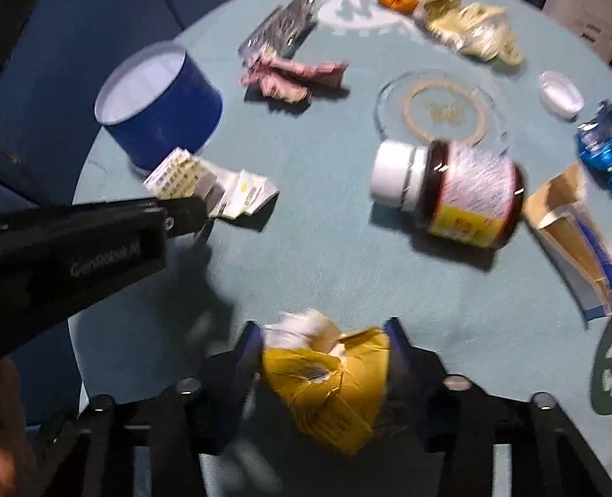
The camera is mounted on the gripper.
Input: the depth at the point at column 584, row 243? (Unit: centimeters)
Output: Looks like 10.7 cm.
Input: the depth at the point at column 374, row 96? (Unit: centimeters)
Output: Looks like 17.6 cm.
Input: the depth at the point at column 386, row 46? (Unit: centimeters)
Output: Looks like 18.7 cm.
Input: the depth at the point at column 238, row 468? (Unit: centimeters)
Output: Looks like 13.1 cm.
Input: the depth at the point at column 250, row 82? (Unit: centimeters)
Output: Looks like 17.4 cm.
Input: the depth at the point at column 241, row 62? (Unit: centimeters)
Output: Looks like 20.3 cm.
